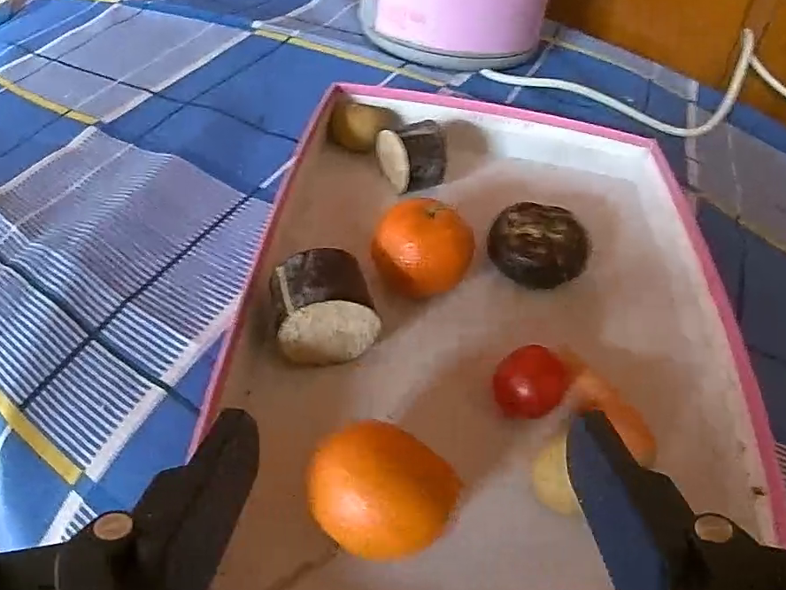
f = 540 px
Test: the dark brown fruit at <540, 247> width greater than 7 cm? True or false?
False

Estimate how far from the lens the orange at <382, 495> is. A rough figure will do. Use a full sentence.
The orange at <382, 495> appears at a camera distance of 12 cm.

How far do you reckon the dark brown fruit at <540, 247> is from the orange at <382, 495>? A rough figure will do. Use a full sentence.
distance from the dark brown fruit at <540, 247> to the orange at <382, 495> is roughly 13 cm

How far into the scene is the dark brown fruit at <540, 247>, counting from the camera? A rough figure will do. Use a full sentence.
The depth of the dark brown fruit at <540, 247> is 22 cm.

